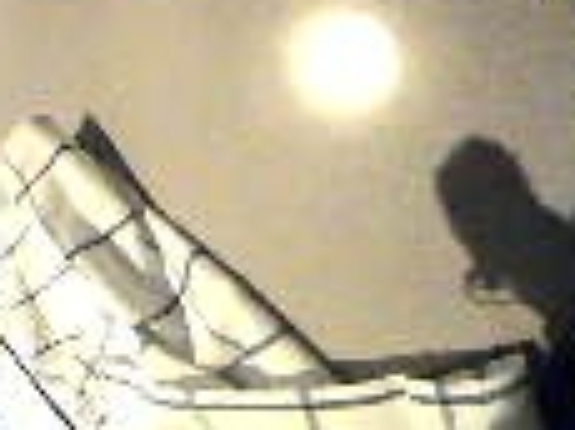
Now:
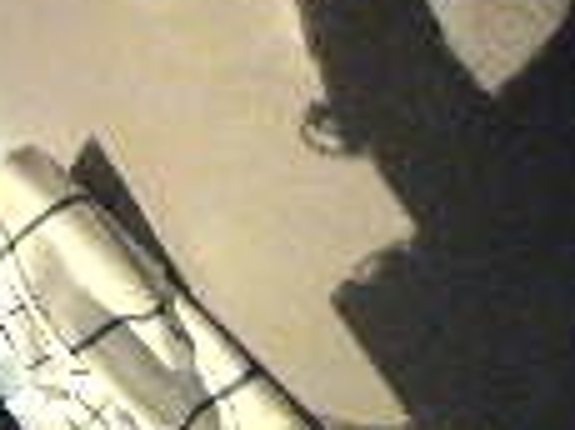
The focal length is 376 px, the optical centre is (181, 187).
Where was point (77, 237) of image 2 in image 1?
[77, 173]
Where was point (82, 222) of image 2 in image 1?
[82, 163]
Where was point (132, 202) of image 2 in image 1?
[114, 151]
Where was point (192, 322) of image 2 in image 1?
[156, 223]
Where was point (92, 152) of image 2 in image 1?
[92, 126]
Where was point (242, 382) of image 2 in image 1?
[192, 259]
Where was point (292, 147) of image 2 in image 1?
[198, 75]
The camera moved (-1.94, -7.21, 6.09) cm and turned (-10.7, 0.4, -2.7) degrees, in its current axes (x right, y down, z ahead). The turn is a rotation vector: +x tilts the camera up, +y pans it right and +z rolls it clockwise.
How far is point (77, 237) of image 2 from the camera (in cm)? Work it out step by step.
In image 1: (77, 173)
Lens distortion: small
Corrected for the turn = (77, 173) rotated by (10.7, -0.4, 2.7) degrees = (74, 96)
Parallax in y = 96 - 237 = -141 px
Pixels from centre = 96 - 187 = -91 px
Depth = (focal length · move down - pixels from centre · move ahead) / parallax = (376 · (-7.21) - (-91) · 6.09) / (-141) = (-2710.96 - (-554.19)) / (-141) = -2156.77 / (-141) = 15.3 cm
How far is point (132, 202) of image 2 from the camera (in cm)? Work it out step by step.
In image 1: (114, 151)
Lens distortion: small
Corrected for the turn = (114, 151) rotated by (10.7, -0.4, 2.7) degrees = (112, 75)
Parallax in y = 75 - 202 = -127 px
Pixels from centre = 75 - 187 = -112 px
Depth = (focal length · move down - pixels from centre · move ahead) / parallax = (376 · (-7.21) - (-112) · 6.09) / (-127) = (-2710.96 - (-682.08)) / (-127) = -2028.88 / (-127) = 16.0 cm
